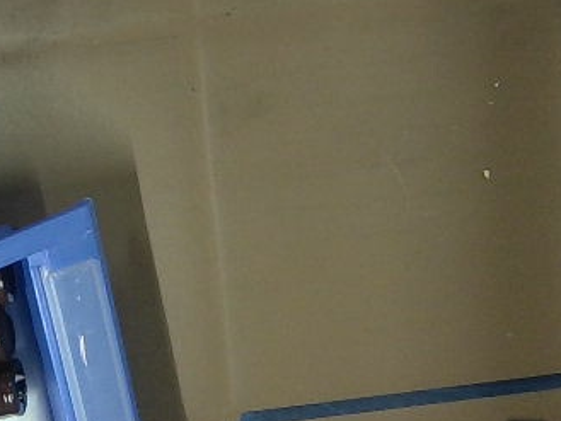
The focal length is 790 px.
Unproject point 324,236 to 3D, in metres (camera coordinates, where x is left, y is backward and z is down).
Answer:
(-0.025, -0.458, 0.014)

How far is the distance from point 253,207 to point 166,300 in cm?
7.4

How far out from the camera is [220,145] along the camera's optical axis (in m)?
0.434

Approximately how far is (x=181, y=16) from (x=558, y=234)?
0.252 metres

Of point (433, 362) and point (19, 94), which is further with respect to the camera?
point (433, 362)

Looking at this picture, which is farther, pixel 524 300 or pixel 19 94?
pixel 524 300

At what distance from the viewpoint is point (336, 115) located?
43.9cm

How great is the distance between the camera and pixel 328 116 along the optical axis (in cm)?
43.9

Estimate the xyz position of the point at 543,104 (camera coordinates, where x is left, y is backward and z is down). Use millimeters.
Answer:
(-146, -455, -60)

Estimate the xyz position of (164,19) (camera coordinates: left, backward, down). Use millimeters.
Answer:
(61, -410, -101)

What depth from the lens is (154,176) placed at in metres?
0.434

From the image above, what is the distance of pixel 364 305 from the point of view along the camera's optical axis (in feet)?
1.557

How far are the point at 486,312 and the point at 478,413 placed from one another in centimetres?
6.6

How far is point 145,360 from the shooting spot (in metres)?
0.464

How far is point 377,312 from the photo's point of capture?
1.565 ft

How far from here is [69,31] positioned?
1.326ft

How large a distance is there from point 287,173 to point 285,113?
0.034 metres

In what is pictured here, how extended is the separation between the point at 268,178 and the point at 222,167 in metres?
0.027

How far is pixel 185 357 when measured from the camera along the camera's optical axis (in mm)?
467

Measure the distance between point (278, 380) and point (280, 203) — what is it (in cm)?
11.0
